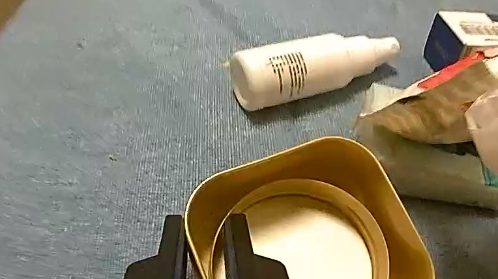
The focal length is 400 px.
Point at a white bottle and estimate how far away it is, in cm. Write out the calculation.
Pixel: (279, 73)
Endpoints: (308, 37), (322, 92)
Size in the image = sqrt((322 - 308)^2 + (92 - 37)^2) = 57 px
Real size: about 2.8 cm
Distance = focal length * real size / size in the image = 400 * 2.8 / 57 = 19.6 cm
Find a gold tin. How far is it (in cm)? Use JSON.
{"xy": [337, 161], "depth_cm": 12.5}
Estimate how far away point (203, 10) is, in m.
0.278
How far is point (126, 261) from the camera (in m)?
0.147
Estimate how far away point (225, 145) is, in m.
0.188
